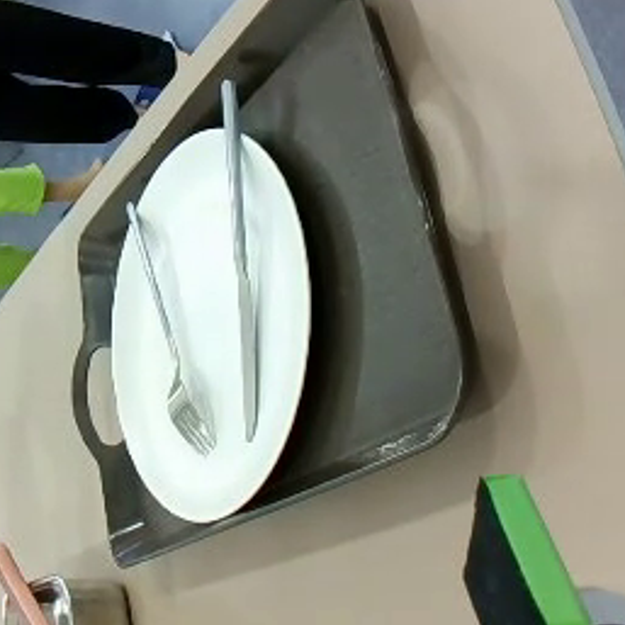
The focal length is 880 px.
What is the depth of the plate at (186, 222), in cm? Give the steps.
Physical size ≈ 26.0 cm
Edge pixels: (211, 130), (211, 521)
Size in the image = 521 - 130 = 391 px
Distance = focal length × physical size / size in the image = 880 × 26.0 / 391 = 58.5 cm
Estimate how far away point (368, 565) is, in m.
0.453
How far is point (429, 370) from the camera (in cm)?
42.5
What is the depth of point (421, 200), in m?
0.413
